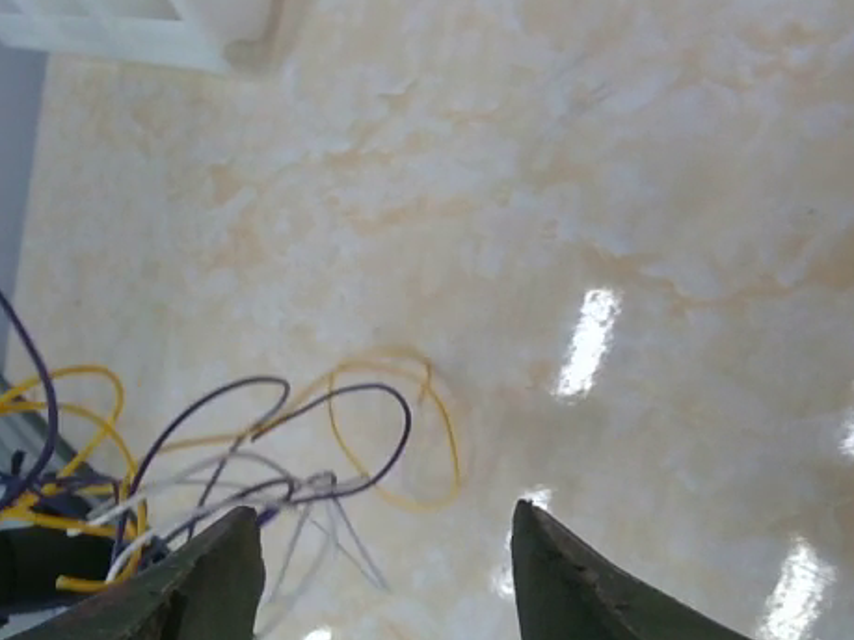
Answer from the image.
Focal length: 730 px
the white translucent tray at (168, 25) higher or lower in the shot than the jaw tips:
Higher.
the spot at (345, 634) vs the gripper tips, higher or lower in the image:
Lower.
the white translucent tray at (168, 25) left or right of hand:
Left.
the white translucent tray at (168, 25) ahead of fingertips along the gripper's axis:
0.35 m.
